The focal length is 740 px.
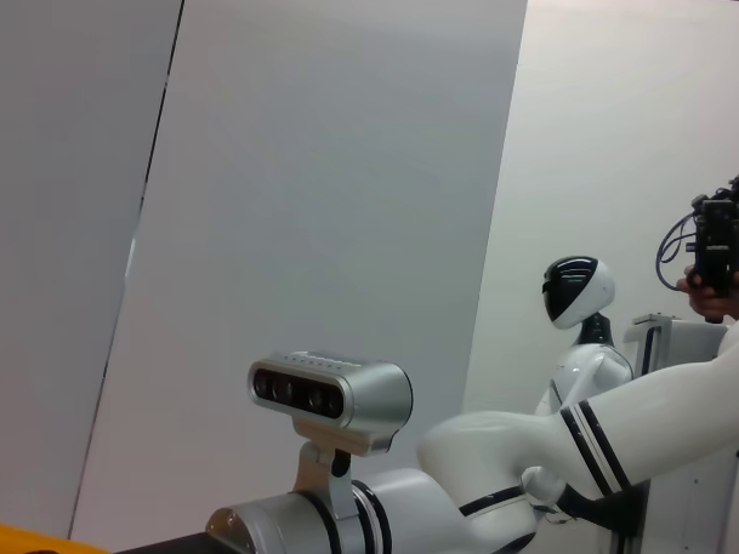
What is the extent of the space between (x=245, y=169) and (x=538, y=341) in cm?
194.3

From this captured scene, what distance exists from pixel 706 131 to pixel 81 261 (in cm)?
251.0

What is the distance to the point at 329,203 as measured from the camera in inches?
32.55

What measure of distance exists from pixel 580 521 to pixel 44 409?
6.605 ft

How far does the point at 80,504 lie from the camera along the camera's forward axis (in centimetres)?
81.1

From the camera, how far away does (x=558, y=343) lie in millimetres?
2601

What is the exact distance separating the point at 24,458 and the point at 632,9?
9.032ft

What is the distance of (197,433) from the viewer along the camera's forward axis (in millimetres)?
809

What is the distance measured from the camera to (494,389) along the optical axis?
102.06 inches

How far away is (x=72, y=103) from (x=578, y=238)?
219.6 centimetres

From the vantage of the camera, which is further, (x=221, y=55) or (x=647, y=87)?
(x=647, y=87)

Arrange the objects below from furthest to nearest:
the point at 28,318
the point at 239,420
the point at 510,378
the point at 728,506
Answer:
1. the point at 510,378
2. the point at 728,506
3. the point at 239,420
4. the point at 28,318

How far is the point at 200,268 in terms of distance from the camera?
829mm

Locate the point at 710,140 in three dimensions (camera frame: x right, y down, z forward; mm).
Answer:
(1216, -490, 2692)

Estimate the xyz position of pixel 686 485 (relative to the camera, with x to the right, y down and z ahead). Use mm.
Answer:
(796, 527, 1893)

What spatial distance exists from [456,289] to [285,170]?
0.234 metres

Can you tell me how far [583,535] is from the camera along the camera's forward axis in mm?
2349

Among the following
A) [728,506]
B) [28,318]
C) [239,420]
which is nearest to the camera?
[28,318]

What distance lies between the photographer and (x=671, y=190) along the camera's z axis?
104.98 inches

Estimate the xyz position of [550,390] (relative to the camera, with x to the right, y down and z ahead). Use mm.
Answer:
(512, 324, 2114)

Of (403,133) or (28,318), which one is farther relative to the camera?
(403,133)

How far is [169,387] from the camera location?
2.681ft

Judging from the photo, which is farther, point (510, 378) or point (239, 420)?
point (510, 378)
